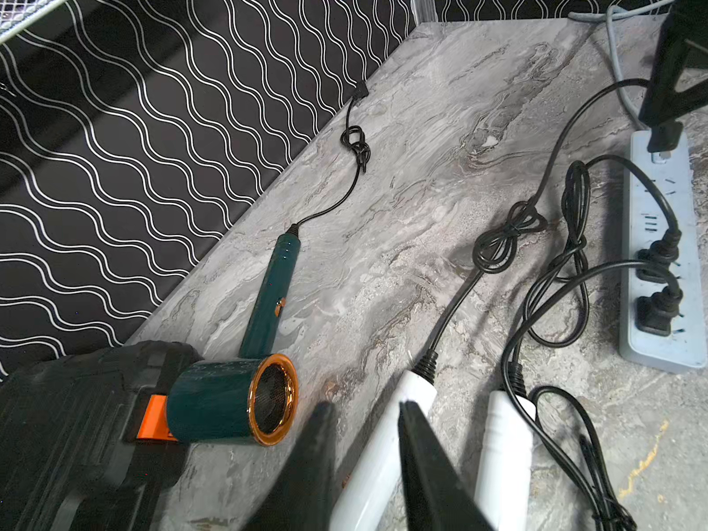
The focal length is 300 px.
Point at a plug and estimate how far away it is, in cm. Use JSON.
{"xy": [657, 307], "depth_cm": 21.5}
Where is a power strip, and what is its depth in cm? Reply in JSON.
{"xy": [675, 354], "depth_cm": 21.4}
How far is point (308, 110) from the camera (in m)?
0.583
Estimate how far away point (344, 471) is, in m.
0.269
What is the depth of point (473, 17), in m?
0.658
